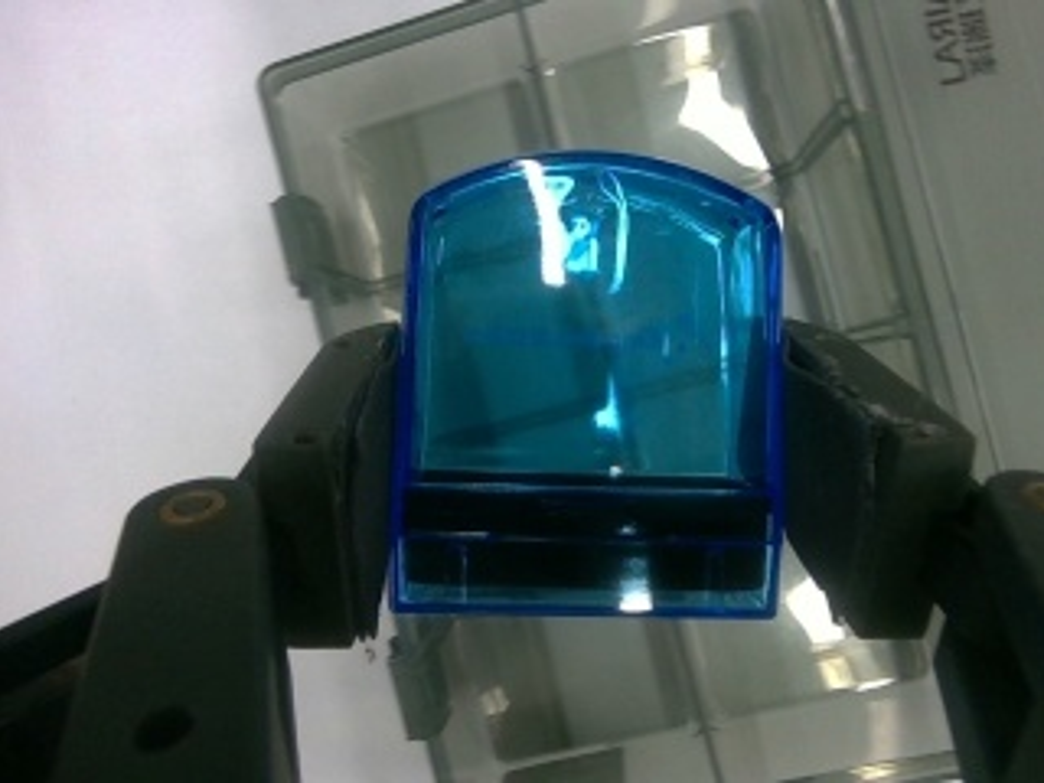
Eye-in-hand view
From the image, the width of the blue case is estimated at 4.8 cm.
